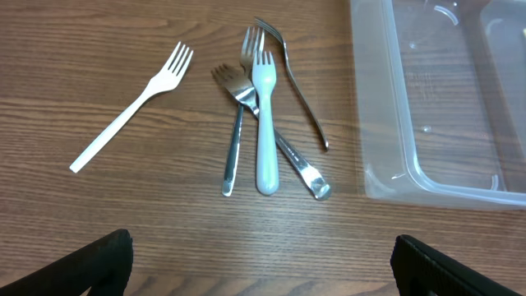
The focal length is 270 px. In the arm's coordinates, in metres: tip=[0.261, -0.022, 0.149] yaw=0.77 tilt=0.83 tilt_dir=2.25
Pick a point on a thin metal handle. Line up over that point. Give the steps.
Thin metal handle: pixel (231, 168)
Where the gripper would land: (244, 247)
Gap right in the picture ≈ -0.016 m
Gap up in the picture ≈ 0.075 m
Picture right, in the arm's axes = (cos(yaw), sin(yaw)) = (cos(0.77), sin(0.77)) = (0.718, 0.696)
Picture up, in the arm's axes = (-sin(yaw), cos(yaw)) = (-0.696, 0.718)
Move = gap right × picture right + gap up × picture up = -0.016 × (0.718, 0.696) + 0.075 × (-0.696, 0.718) = (-0.064, 0.043) m
Goal = tip + move = (0.261, -0.022) + (-0.064, 0.043) = (0.197, 0.021) m
Length of the move = √((-0.064)² + 0.043²) = 0.077 m
Already lined up (within 0.02 m)? 0.077 ≥ 0.02, so no
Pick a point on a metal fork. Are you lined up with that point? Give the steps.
Metal fork: pixel (260, 21)
Where the gripper would land: (244, 247)
Gap right in the picture ≈ 0.010 m
Gap up in the picture ≈ 0.267 m
Picture right, in the arm's axes = (cos(yaw), sin(yaw)) = (cos(0.77), sin(0.77)) = (0.718, 0.696)
Picture up, in the arm's axes = (-sin(yaw), cos(yaw)) = (-0.696, 0.718)
Move = gap right × picture right + gap up × picture up = 0.010 × (0.718, 0.696) + 0.267 × (-0.696, 0.718) = (-0.179, 0.199) m
Goal = tip + move = (0.261, -0.022) + (-0.179, 0.199) = (0.082, 0.177) m
Length of the move = √((-0.179)² + 0.199²) = 0.268 m
Lined up (within 0.02 m)? 0.268 ≥ 0.02, so no
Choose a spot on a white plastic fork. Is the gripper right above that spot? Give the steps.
White plastic fork: pixel (264, 68)
Where the gripper would land: (244, 247)
Gap right in the picture ≈ 0.013 m
Gap up in the picture ≈ 0.181 m
Picture right, in the arm's axes = (cos(yaw), sin(yaw)) = (cos(0.77), sin(0.77)) = (0.718, 0.696)
Picture up, in the arm's axes = (-sin(yaw), cos(yaw)) = (-0.696, 0.718)
Move = gap right × picture right + gap up × picture up = 0.013 × (0.718, 0.696) + 0.181 × (-0.696, 0.718) = (-0.117, 0.139) m
Goal = tip + move = (0.261, -0.022) + (-0.117, 0.139) = (0.144, 0.117) m
Length of the move = √((-0.117)² + 0.139²) = 0.182 m
Lined up (within 0.02 m)? 0.182 ≥ 0.02, so no
